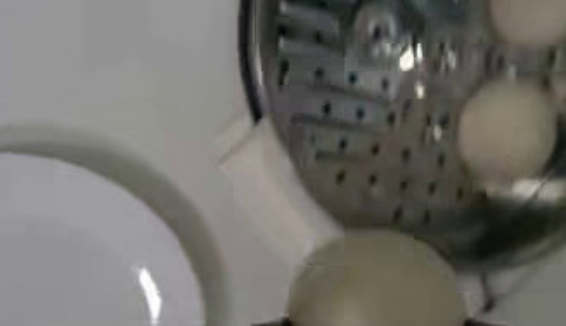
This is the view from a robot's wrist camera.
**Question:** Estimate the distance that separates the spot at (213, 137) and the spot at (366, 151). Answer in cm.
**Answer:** 17.5 centimeters

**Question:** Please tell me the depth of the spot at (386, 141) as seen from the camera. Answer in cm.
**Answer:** 41.2 centimeters

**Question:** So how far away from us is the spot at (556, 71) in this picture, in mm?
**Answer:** 433 millimeters

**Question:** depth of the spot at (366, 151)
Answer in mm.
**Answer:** 410 millimeters

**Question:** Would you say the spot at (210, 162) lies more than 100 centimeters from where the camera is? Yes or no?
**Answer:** no

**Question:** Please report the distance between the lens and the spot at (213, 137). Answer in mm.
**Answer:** 535 millimeters

